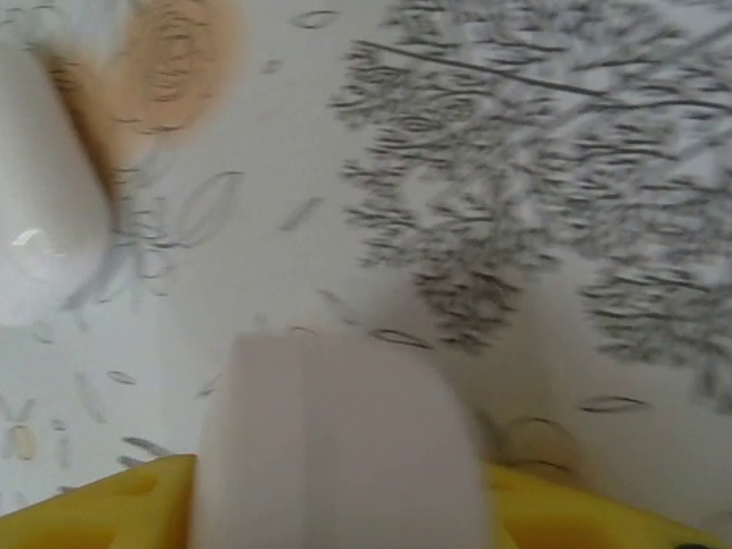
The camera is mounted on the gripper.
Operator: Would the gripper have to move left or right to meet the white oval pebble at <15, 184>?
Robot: It's left for the white oval pebble at <15, 184>.
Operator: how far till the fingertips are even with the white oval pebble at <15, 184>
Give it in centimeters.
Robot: 4.6 cm or so.
